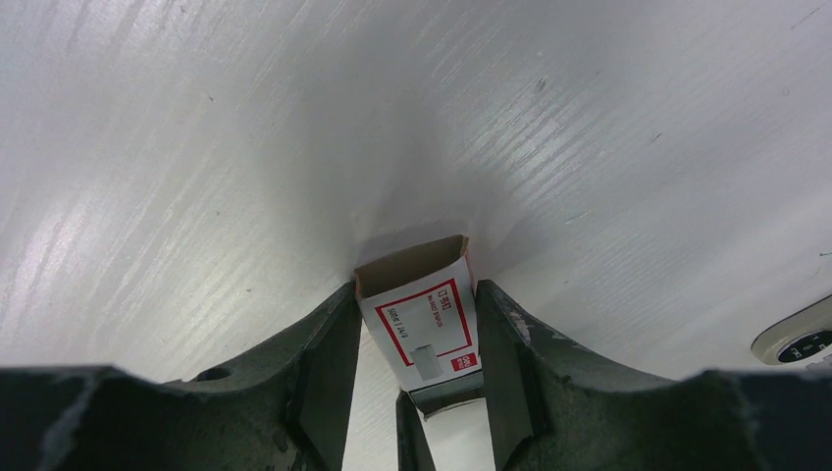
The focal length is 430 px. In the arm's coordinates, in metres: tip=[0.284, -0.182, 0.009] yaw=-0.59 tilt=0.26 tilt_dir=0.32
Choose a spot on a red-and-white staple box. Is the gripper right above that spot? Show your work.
Red-and-white staple box: pixel (421, 314)
Where the gripper would land: (417, 289)
Gap right in the image ≈ -0.001 m
Gap up in the image ≈ -0.003 m
Image right, in the arm's axes = (cos(yaw), sin(yaw)) = (cos(-0.59), sin(-0.59)) = (0.831, -0.556)
Image up, in the arm's axes = (-sin(yaw), cos(yaw)) = (0.556, 0.831)
Move = gap right × image right + gap up × image up = -0.001 × (0.831, -0.556) + (-0.003) × (0.556, 0.831) = (-0.002, -0.002) m
New position = tip + move = (0.284, -0.182) + (-0.002, -0.002) = (0.282, -0.184) m
Length of the move = √((-0.002)² + (-0.002)²) = 0.003 m
Lined up (within 0.02 m)? 0.003 < 0.02, so yes
